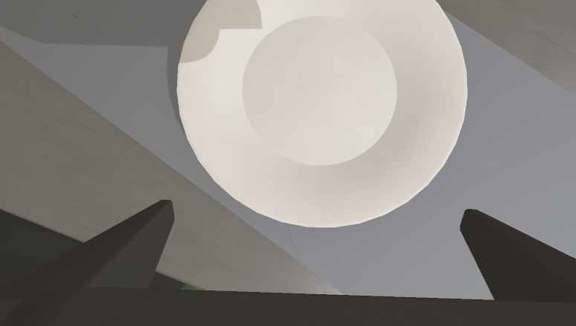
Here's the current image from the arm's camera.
Please report the distance between the lens and the plate at (322, 99). Answer in cm. Leave out the unit.
25.6

Please report the distance between the lens and the spot at (466, 175). Answer in cm. Leave out the unit.
25.3

Please report the distance between the lens and the spot at (193, 110). Answer in cm. Leave out the unit.
24.1

Please report the distance between the lens and the spot at (24, 35). Answer in cm. Leave out the unit.
26.7

Please report the distance between the lens and the spot at (51, 231). Answer in cm. Leave out the unit.
111.0

Please report the distance between the lens and the spot at (218, 194). Answer in cm. Leave out the unit.
25.2

